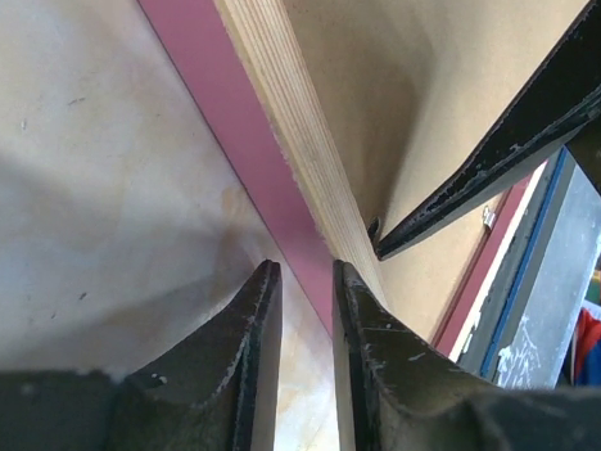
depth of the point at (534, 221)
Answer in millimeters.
435 mm
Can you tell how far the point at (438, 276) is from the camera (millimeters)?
253 mm
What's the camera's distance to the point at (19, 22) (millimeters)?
85 mm
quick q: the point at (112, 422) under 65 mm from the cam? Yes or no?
yes
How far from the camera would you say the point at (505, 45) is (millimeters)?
255 mm
